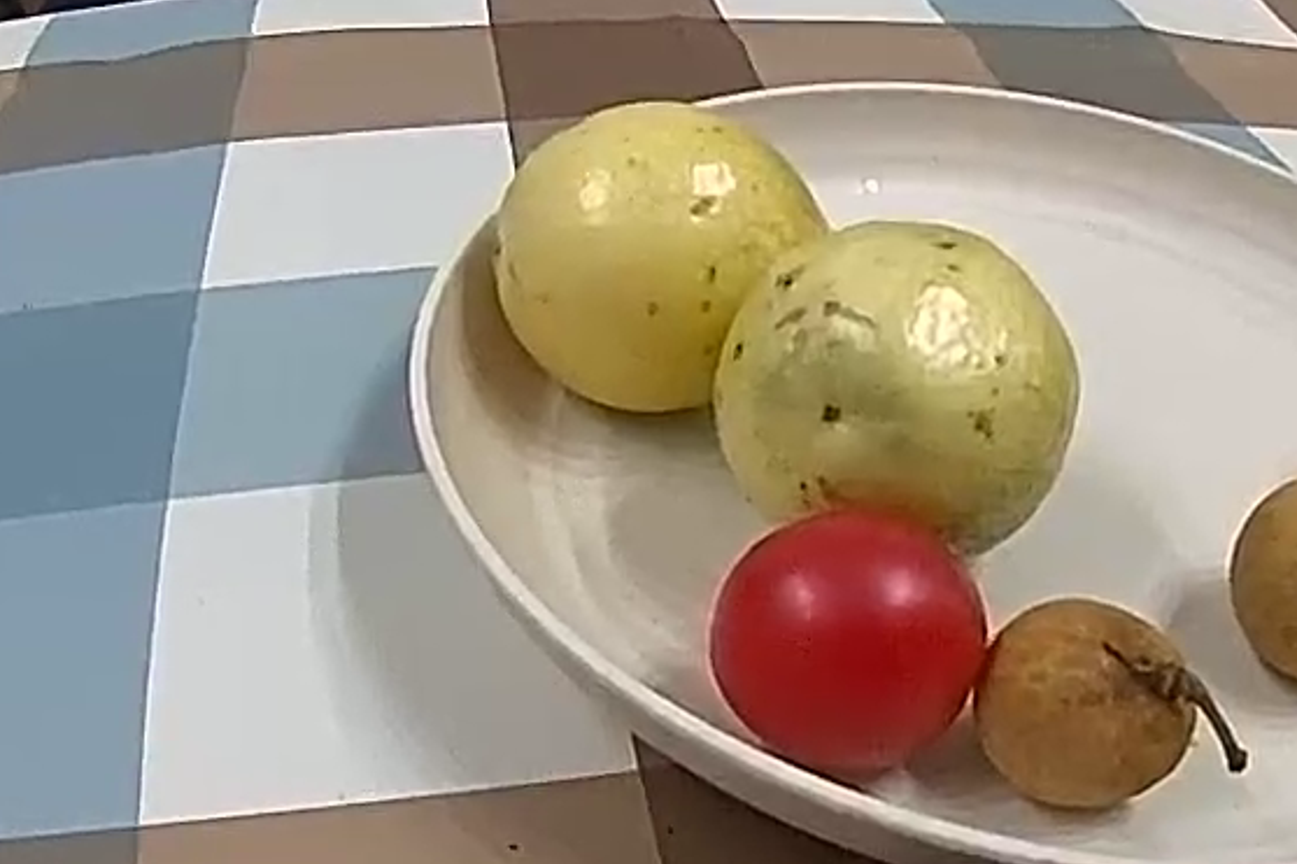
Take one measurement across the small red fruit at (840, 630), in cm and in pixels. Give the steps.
Real size ≈ 4.0 cm
Opposite edges: (754, 544), (942, 732)
Size in the image = sqrt((942 - 754)^2 + (732 - 544)^2) = 266 px
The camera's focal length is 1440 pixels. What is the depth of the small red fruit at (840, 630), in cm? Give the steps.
Distance = focal length * real size / size in the image = 1440 * 4.0 / 266 = 21.7 cm
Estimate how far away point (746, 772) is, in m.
0.193
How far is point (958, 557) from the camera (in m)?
0.246
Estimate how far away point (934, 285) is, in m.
0.228
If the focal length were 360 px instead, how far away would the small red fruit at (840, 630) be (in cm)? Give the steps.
Distance = focal length * real size / size in the image = 360 * 4.0 / 266 = 5.4 cm
